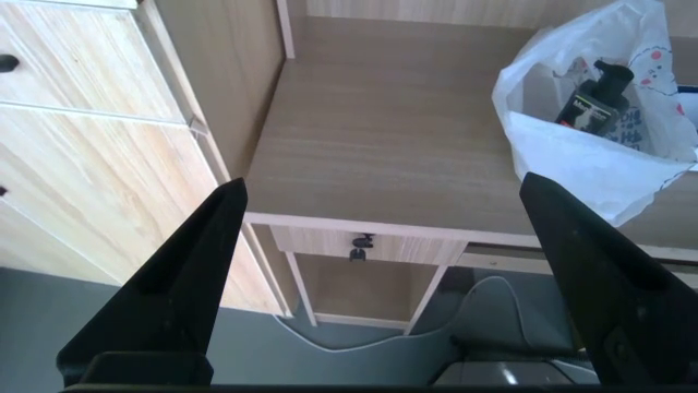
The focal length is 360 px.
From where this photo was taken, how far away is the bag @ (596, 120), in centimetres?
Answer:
Estimated at 47.1 cm.
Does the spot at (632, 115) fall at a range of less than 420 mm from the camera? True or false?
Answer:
false
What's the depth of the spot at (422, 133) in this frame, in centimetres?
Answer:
55.6 cm or so.
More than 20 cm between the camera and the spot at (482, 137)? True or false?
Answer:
true
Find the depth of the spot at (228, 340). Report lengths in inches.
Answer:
I'd estimate 42.0 in.
